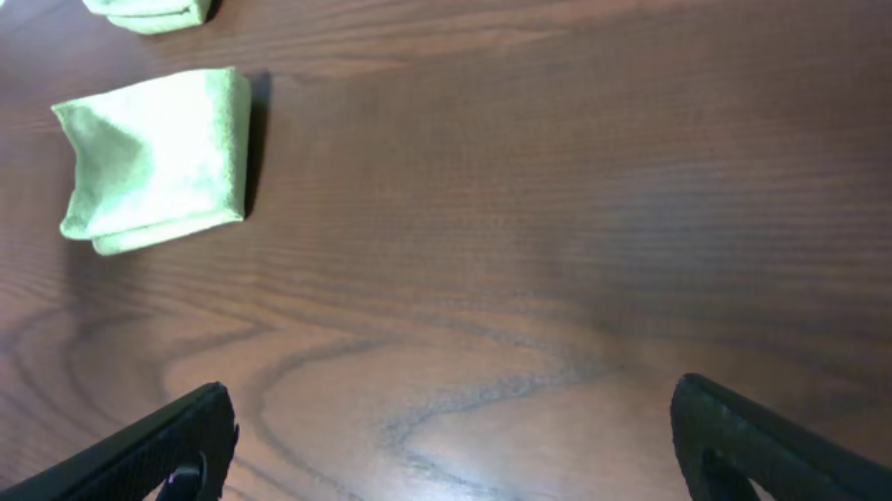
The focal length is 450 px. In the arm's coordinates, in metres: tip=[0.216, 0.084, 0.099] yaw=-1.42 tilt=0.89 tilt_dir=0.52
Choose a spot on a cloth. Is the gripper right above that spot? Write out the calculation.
Cloth: at (156, 132)
Spot straight below the gripper: (551, 423)
Gap right in the picture ≈ -0.257 m
Gap up in the picture ≈ 0.194 m
Picture right, in the arm's axes = (cos(yaw), sin(yaw)) = (cos(-1.42), sin(-1.42)) = (0.150, -0.989)
Picture up, in the arm's axes = (-sin(yaw), cos(yaw)) = (0.989, 0.150)
Move = gap right × picture right + gap up × picture up = -0.257 × (0.150, -0.989) + 0.194 × (0.989, 0.150) = (0.153, 0.283) m
Target = tip + move = (0.216, 0.084) + (0.153, 0.283) = (0.369, 0.367) m
Distance to move = √(0.153² + 0.283²) = 0.322 m
Lined up (within 0.02 m)? 0.322 ≥ 0.02, so no
